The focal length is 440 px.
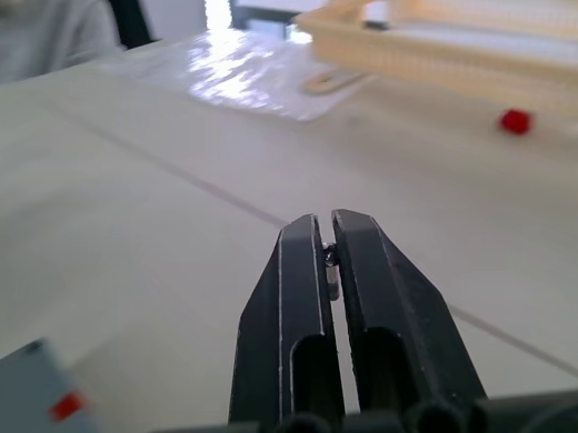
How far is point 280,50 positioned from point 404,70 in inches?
11.22

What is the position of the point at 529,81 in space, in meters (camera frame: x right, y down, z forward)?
(0.204, -0.114, 0.363)

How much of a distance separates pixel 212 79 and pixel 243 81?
4.1 centimetres

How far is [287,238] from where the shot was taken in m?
0.086

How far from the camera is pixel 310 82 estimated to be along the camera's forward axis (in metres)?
0.527

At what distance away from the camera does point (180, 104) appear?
0.489 m

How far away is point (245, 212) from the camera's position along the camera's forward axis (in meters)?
0.338

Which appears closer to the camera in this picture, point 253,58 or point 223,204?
point 223,204

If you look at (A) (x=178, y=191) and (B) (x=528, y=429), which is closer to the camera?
(B) (x=528, y=429)

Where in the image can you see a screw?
[329,261]

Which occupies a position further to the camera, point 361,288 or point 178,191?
point 178,191

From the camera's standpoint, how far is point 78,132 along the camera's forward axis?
0.431 meters

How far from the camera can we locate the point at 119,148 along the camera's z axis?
410mm

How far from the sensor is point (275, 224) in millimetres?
327

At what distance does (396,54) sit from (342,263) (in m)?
0.392

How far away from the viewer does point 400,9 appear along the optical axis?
60.4cm

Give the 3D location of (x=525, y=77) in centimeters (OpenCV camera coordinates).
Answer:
(20.0, -11.8, 36.3)

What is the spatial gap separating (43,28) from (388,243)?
1022 millimetres
